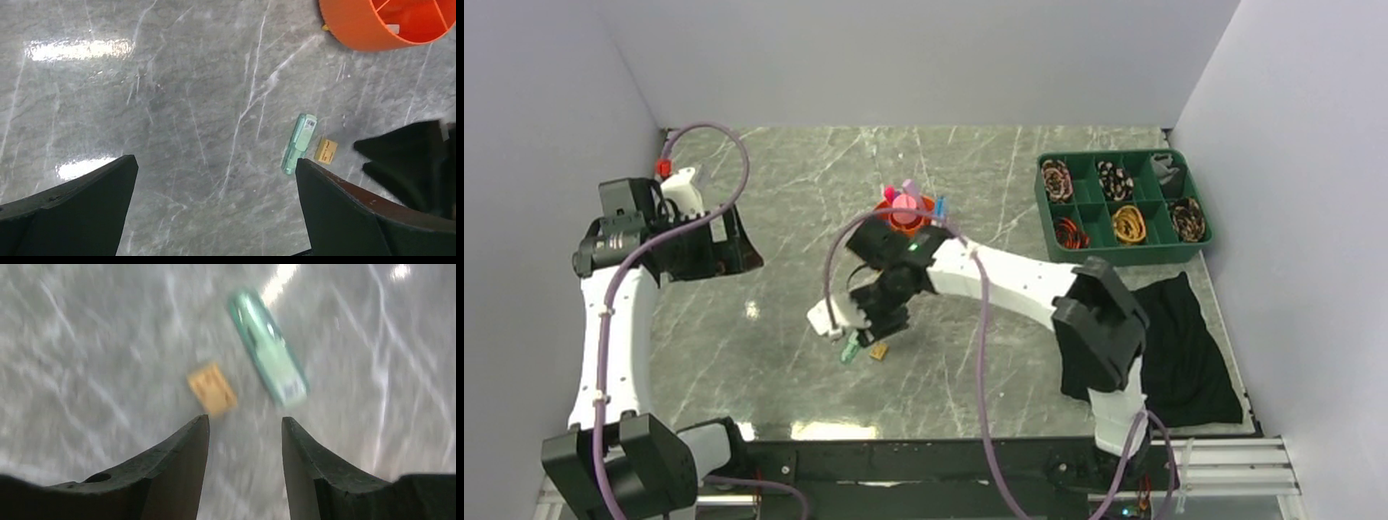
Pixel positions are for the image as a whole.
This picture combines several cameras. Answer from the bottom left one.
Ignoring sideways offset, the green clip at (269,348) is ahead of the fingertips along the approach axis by 68 mm.
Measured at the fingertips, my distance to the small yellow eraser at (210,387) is 64 mm.
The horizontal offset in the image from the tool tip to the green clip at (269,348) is 15 mm right.
